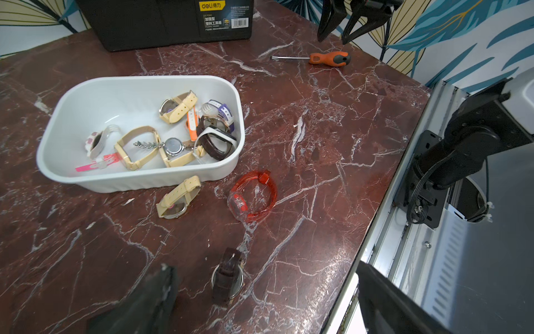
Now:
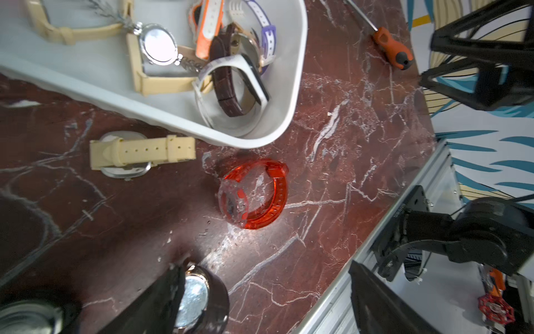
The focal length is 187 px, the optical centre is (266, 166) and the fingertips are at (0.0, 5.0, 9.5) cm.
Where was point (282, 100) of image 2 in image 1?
[239, 135]
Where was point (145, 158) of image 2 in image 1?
[177, 196]
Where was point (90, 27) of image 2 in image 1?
[145, 155]
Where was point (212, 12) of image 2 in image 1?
[191, 118]
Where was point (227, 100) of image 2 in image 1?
[212, 151]
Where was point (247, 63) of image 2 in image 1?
[212, 128]
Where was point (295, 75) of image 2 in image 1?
[239, 119]
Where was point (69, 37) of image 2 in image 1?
[139, 164]
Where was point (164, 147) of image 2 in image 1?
[183, 186]
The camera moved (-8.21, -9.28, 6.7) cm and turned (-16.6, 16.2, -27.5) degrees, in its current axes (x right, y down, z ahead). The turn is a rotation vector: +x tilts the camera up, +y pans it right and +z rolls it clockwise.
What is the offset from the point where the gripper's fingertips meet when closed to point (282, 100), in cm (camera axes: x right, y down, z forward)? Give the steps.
Match in image 1: (239, 135)
Lens distortion: small
Without the rotation = (239, 135) rotated by (16.6, -16.2, 27.5) degrees = (213, 46)
Disparity in x = 213 - 282 = -69 px
Pixels from centre = 213 - 266 = -53 px
Depth = (focal length × move right - pixels from centre × move ahead) / disparity = (187 × (-8.21) - (-53) × 6.7) / (-69) = (-1535.27 - (-355.1)) / (-69) = -1180.17 / (-69) = 17.1 cm
Right of the camera ≈ 1.5 cm
Down from the camera ≈ -5.7 cm
From the fingertips = (right, down, depth) - fingertips = (1.5, -5.7, 17.1) - (0.0, 5.0, 9.5) = (1.5, -10.7, 7.6) cm
Would closing now pinch that exact spot? no
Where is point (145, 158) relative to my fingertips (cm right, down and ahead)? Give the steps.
Match in image 1: (177, 196)
Lens distortion: small
Without the rotation = (177, 196) rotated by (16.6, -16.2, 27.5) degrees = (106, 73)
Disparity in y = 73 - 158 = -85 px
Pixels from centre = 73 - 166 = -93 px
Depth = (focal length × move down - pixels from centre × move ahead) / disparity = (187 × (-9.28) - (-93) × 6.7) / (-85) = (-1735.36 - (-623.1)) / (-85) = -1112.26 / (-85) = 13.1 cm
Right of the camera = (x - centre x) × depth / focal length = (145 - 266) × 13.1 / 187 = -8.5 cm
Down from the camera = (y - centre y) × depth / focal length = (158 - 166) × 13.1 / 187 = -0.6 cm
From the fingertips = (right, down, depth) - fingertips = (-8.5, -0.6, 13.1) - (0.0, 5.0, 9.5) = (-8.5, -5.6, 3.6) cm
Would closing now pinch that exact spot? no
